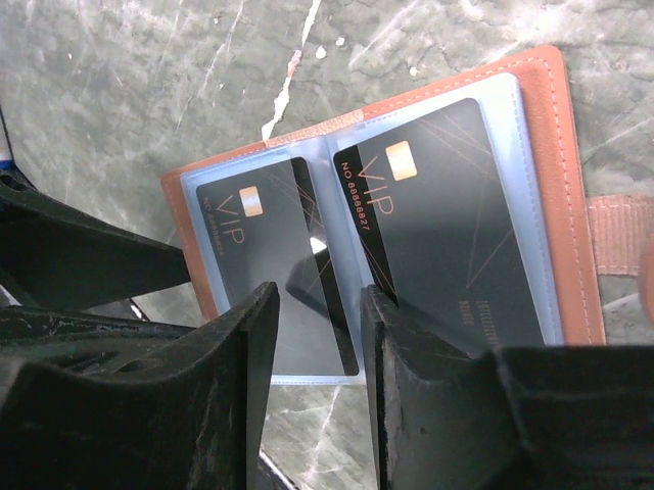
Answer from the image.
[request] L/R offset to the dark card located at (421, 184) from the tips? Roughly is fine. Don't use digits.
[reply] Right by three centimetres.
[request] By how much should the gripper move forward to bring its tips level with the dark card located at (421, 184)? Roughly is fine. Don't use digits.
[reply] One centimetre.
